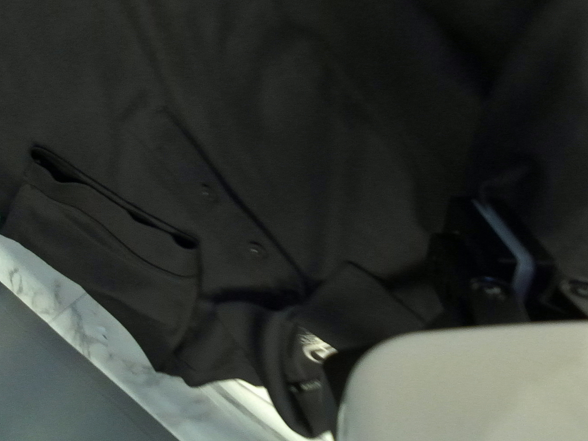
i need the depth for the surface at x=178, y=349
From the viewpoint of this photo, the surface at x=178, y=349 is 16.8 inches away.
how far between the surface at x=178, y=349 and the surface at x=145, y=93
The 3D distance between the surface at x=178, y=349 and the surface at x=145, y=93 comes to 10.0 inches.
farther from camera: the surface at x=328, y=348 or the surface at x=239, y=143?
Ranking the surface at x=328, y=348 and the surface at x=239, y=143 by depth, the farther comes out as the surface at x=328, y=348.
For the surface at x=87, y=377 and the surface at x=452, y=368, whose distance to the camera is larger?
When the surface at x=87, y=377 and the surface at x=452, y=368 are compared by camera distance, the farther is the surface at x=87, y=377.
